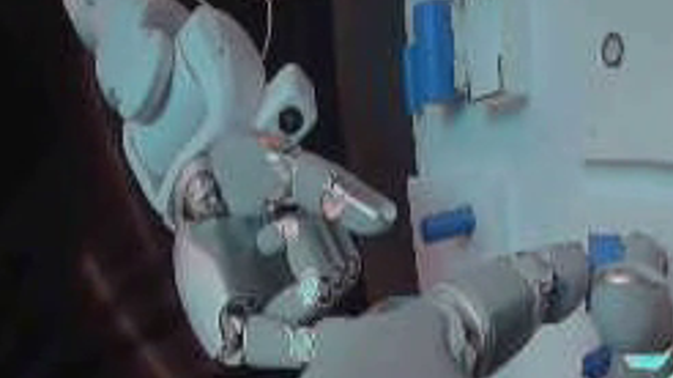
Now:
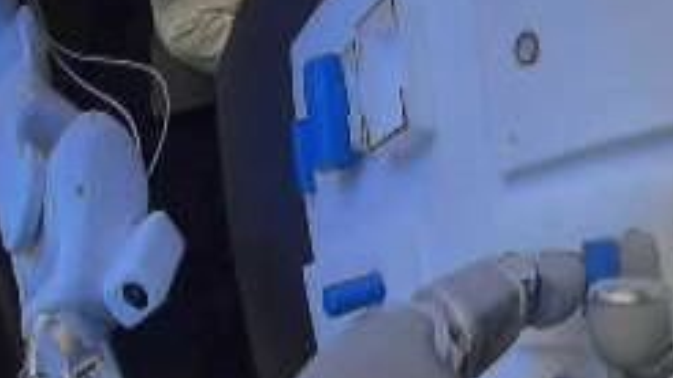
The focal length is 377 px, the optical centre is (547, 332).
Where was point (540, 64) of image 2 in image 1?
[624, 68]
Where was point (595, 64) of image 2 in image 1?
[672, 87]
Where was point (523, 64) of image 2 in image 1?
[609, 64]
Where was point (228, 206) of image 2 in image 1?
[341, 100]
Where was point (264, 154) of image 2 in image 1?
[376, 64]
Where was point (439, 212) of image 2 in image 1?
[526, 173]
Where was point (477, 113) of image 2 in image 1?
[566, 95]
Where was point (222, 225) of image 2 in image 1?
[335, 116]
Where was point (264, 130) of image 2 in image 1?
[377, 42]
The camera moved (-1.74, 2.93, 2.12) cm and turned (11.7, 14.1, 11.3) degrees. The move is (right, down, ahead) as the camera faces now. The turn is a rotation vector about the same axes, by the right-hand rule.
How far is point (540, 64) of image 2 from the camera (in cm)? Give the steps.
In image 1: (624, 68)
Lens distortion: too large to triangulate
Depth by eye ≈ 14.1 cm
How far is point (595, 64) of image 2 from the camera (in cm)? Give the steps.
In image 1: (672, 87)
Lens distortion: too large to triangulate
Depth by eye ≈ 13.0 cm
